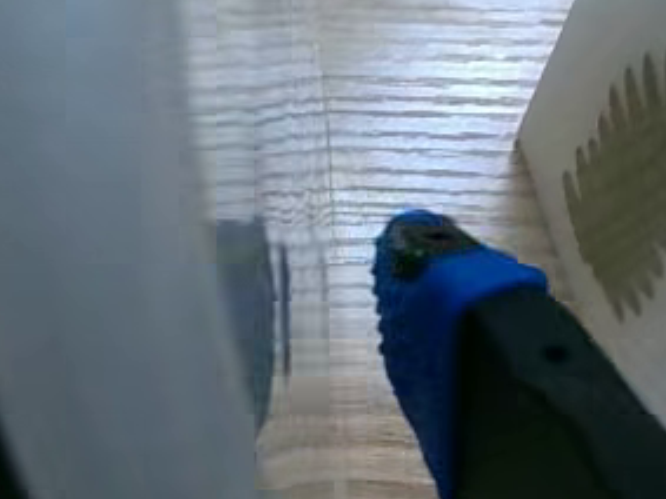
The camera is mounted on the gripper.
Q1. Compute the depth of pixel <333, 198> in camera coordinates. In inches, please. No need to be exact. Just the number.
A1. 7

Q2. Compute the depth of pixel <483, 88> in camera coordinates. In inches, please. No need to be exact. Just the number.
A2. 8

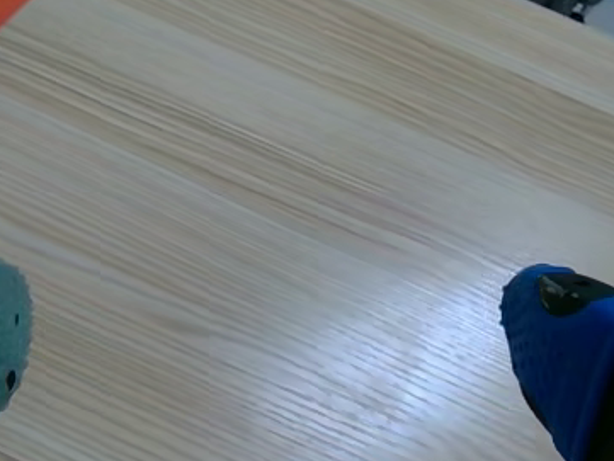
Q3. Compute the depth of pixel <596, 133> in camera coordinates. In inches, please. No need to be exact. Just the number.
A3. 17

Q4. Compute the depth of pixel <9, 330> in camera coordinates. In inches, please. No need to be exact. Just the number.
A4. 5

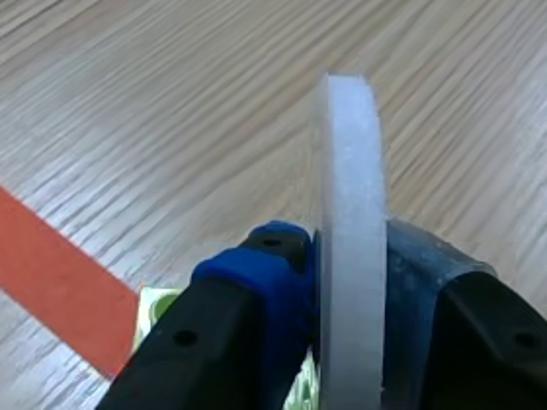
Q5. Compute the depth of the white leaf disc located at <346, 260> in camera coordinates. In inches, please. No need to be exact. Just the number.
A5. 5

Q6. Compute the depth of pixel <40, 213> in camera coordinates. In inches, please. No need to be exact. Just the number.
A6. 7

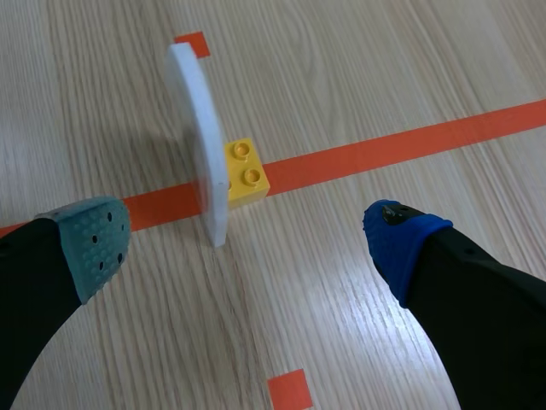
Q7. Compute the depth of the small yellow plastic building brick located at <243, 172> in camera coordinates. In inches, please. No need to be exact. Just the number.
A7. 7

Q8. Compute the depth of pixel <440, 247> in camera coordinates. In inches, please. No need to be exact. Just the number.
A8. 3

